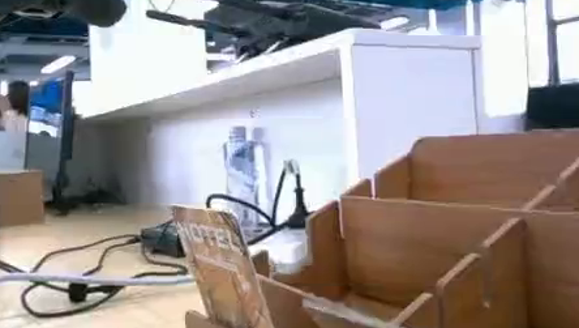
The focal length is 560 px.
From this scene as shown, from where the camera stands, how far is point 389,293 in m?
0.268

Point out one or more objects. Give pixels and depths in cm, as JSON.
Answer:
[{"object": "cards", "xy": [227, 280], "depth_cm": 20.2}]

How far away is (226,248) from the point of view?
19.4 centimetres

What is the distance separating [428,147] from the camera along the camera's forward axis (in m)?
0.305

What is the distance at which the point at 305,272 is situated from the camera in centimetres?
27.5

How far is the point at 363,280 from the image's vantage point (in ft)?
0.919

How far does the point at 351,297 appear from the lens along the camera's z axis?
0.283m
